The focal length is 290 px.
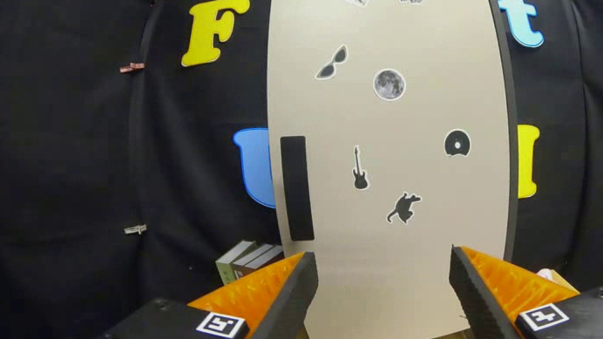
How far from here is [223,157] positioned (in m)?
0.879

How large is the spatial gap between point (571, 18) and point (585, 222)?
961mm

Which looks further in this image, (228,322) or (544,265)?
(544,265)

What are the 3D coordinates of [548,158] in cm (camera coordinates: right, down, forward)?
(83.0, -1.7, 70.9)

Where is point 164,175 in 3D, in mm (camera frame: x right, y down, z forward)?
(-497, 39, 943)

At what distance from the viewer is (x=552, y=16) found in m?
0.603

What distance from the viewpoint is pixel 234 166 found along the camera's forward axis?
874mm

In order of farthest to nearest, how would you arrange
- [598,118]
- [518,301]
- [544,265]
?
[544,265] → [598,118] → [518,301]

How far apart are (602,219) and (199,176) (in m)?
1.428

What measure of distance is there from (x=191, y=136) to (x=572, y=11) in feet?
5.099

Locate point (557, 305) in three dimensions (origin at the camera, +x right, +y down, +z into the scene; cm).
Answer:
(7.5, 5.6, 5.4)

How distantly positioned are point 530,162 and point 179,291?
145.4cm

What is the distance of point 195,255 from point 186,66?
0.741 metres

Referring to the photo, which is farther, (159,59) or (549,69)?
(159,59)

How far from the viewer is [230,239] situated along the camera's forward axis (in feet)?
3.012

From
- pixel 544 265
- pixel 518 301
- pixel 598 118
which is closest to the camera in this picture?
pixel 518 301

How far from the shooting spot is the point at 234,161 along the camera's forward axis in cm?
87.2

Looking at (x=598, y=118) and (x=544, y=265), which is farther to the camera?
(x=544, y=265)

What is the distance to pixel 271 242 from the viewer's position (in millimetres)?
882

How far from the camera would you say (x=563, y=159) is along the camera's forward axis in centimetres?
69.3

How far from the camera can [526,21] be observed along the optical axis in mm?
638

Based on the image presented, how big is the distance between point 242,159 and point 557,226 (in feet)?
3.766

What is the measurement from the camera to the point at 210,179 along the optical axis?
90.1 cm
